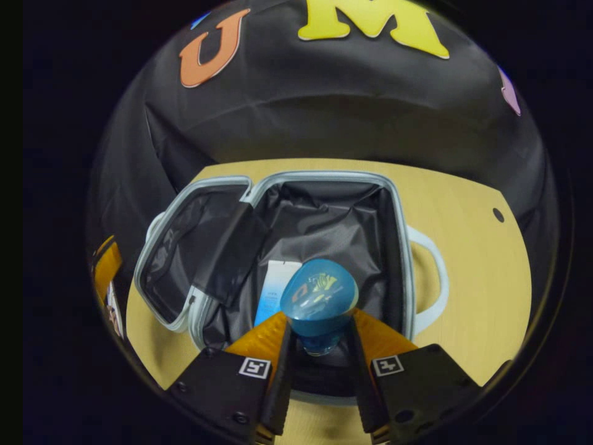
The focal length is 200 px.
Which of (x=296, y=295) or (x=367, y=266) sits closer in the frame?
(x=296, y=295)

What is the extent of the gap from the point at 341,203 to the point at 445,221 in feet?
0.699

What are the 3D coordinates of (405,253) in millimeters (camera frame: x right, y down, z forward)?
(128, 40, 213)

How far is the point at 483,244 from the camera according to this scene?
0.860ft

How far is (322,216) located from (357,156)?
0.318 m

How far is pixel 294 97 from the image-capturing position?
1.445 feet

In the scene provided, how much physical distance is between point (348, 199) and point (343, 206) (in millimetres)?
16

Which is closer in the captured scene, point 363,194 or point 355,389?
point 355,389

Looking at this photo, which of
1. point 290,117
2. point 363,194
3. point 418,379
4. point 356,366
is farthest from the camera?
point 290,117

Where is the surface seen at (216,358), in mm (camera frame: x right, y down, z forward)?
(-39, 68, 67)

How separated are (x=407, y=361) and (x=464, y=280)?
28.6cm

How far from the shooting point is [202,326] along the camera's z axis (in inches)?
8.57

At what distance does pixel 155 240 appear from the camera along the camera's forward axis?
355mm

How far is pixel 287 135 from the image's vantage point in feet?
1.810

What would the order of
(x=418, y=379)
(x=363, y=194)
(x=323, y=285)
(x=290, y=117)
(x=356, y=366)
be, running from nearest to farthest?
(x=418, y=379) < (x=356, y=366) < (x=323, y=285) < (x=363, y=194) < (x=290, y=117)

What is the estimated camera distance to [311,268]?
11.0 centimetres

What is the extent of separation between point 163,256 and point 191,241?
7.6 cm

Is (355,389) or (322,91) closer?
(355,389)

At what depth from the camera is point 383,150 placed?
1.699 ft

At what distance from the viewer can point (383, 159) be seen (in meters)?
0.537

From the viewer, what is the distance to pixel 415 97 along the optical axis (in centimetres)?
36.7

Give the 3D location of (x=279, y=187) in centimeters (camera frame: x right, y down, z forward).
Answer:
(-3.3, -7.8, 38.9)

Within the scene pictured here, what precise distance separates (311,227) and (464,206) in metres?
0.345
